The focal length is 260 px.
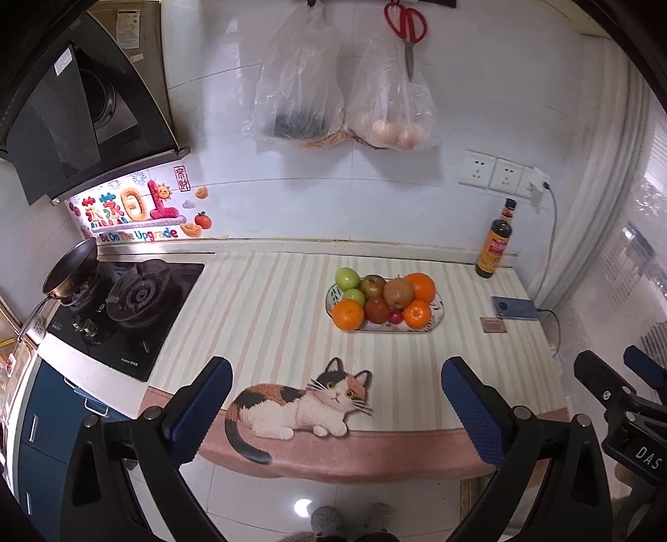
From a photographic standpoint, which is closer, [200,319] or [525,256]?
[200,319]

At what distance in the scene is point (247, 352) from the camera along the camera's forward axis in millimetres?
505

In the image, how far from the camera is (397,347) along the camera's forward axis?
517mm

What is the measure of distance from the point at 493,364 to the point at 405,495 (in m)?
0.83

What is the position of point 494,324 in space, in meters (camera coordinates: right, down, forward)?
(0.396, 0.103, 0.544)

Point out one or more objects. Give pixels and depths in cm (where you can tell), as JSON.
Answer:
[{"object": "patterned oval plate", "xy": [436, 321], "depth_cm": 53.5}, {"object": "gas stove", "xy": [124, 304], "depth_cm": 55.6}, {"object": "small red fruit", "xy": [395, 317], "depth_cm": 53.5}, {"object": "pan", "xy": [69, 267]}]

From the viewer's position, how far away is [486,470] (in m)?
0.35

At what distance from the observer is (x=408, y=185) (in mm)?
564

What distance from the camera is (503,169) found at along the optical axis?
0.48 metres

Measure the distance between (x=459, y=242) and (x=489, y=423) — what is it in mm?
694

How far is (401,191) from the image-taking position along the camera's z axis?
1.894 ft

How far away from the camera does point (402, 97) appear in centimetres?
34.4

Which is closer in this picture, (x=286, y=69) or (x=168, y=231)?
(x=286, y=69)

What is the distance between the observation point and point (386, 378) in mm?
466

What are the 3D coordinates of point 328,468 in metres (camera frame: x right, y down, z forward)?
(-0.011, 0.309, 0.346)

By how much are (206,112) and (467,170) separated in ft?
2.07

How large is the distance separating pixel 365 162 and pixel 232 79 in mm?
363

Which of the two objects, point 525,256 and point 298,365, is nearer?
point 298,365
